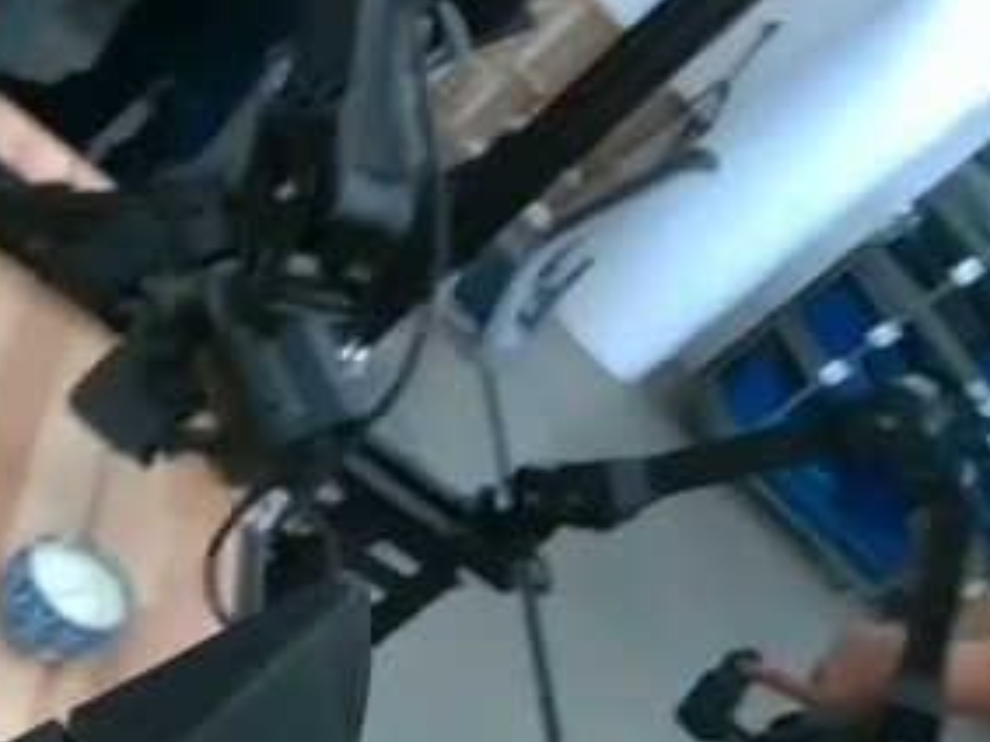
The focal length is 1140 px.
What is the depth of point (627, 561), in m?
3.530
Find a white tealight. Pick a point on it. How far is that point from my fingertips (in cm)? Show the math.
Where the fingertips would meet: at (735, 638), depth ≈ 11.0 cm
White tealight: at (82, 589), depth ≈ 53.8 cm
Forward = object depth − fingertip depth = 53.8 − 11.0 = 42.8 cm
Right of the fingertips ≈ -27.1 cm
Down from the fingertips ≈ 5.2 cm
Distance = √(forward² + right² + down²) = √(42.8² + (-27.1)² + 5.2²) = 50.9 cm
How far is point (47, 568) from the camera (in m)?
0.529
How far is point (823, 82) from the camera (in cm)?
345.3
